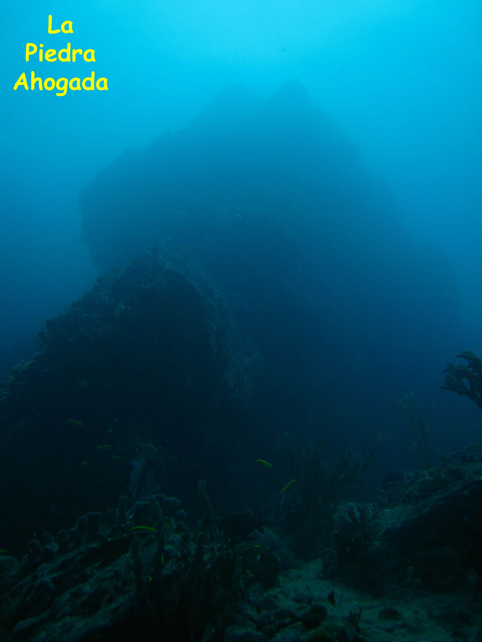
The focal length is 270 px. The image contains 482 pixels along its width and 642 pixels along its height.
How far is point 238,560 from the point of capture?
2062mm

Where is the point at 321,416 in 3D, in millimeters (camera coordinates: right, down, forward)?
(3428, 4106, 11414)

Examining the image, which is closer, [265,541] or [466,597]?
[466,597]

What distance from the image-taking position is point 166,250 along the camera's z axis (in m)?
12.4

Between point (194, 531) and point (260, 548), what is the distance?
1006 mm

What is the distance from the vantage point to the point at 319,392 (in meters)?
12.1

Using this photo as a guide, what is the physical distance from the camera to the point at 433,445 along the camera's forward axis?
11.7 metres

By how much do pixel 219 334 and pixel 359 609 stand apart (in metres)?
6.80

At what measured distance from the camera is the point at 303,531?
5.07 meters

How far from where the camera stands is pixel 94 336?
21.9 ft

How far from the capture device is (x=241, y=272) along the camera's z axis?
12914 mm

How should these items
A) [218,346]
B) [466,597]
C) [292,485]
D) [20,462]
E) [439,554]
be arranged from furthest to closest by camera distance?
[218,346]
[292,485]
[20,462]
[439,554]
[466,597]

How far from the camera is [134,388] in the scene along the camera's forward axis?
21.8 ft

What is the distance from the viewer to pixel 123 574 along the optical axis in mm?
2422

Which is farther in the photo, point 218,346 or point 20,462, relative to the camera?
point 218,346

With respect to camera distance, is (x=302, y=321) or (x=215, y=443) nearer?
(x=215, y=443)

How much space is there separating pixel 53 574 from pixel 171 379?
179 inches

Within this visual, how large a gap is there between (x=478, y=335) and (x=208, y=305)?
25943 millimetres

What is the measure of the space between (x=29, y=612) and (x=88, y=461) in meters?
3.59

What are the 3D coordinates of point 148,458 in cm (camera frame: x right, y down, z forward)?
(-213, 317, 614)

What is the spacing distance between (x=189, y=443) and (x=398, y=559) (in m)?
5.02

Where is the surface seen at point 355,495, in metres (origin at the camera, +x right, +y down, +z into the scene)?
(3.41, 5.21, 7.95)

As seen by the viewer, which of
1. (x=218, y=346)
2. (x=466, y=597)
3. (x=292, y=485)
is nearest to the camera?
(x=466, y=597)
